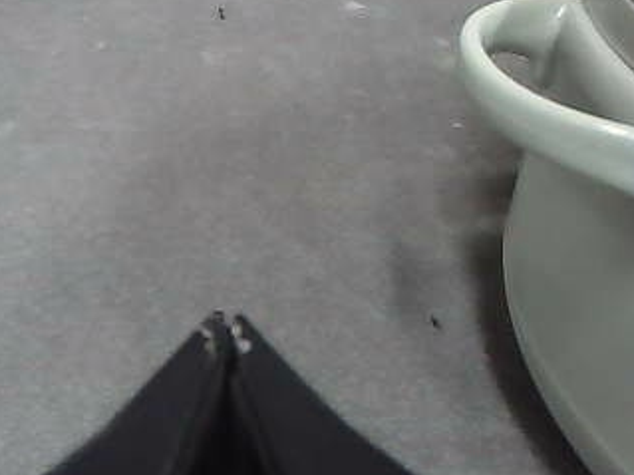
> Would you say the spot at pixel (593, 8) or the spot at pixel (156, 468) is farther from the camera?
spot at pixel (593, 8)
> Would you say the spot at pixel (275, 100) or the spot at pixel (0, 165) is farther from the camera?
spot at pixel (275, 100)
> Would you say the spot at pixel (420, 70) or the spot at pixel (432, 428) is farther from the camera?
spot at pixel (420, 70)
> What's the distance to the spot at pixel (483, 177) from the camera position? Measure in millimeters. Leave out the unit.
387
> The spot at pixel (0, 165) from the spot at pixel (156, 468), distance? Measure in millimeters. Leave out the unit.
311
